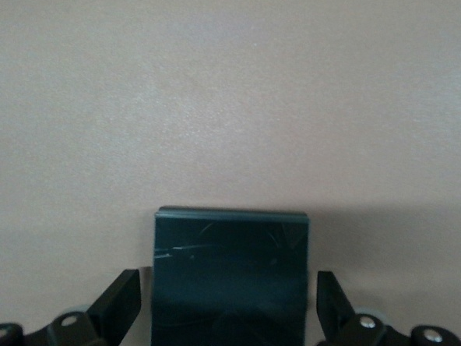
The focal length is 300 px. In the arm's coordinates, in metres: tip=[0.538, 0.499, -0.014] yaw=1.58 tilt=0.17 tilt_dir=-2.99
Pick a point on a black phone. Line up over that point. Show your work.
Black phone: pixel (230, 268)
Spot straight below the gripper: (231, 278)
Offset right in the image ≈ 0.001 m
Offset up in the image ≈ 0.011 m
Image right, in the arm's axes = (cos(yaw), sin(yaw)) = (cos(1.58), sin(1.58)) = (-0.009, 1.000)
Image up, in the arm's axes = (-sin(yaw), cos(yaw)) = (-1.000, -0.009)
Move = offset right × image right + offset up × image up = 0.001 × (-0.009, 1.000) + 0.011 × (-1.000, -0.009) = (-0.011, 0.001) m
Target = tip + move = (0.538, 0.499) + (-0.011, 0.001) = (0.527, 0.500) m
Distance to move = √((-0.011)² + 0.001²) = 0.011 m
Lined up before moving (within 0.02 m)? 0.011 < 0.02, so yes
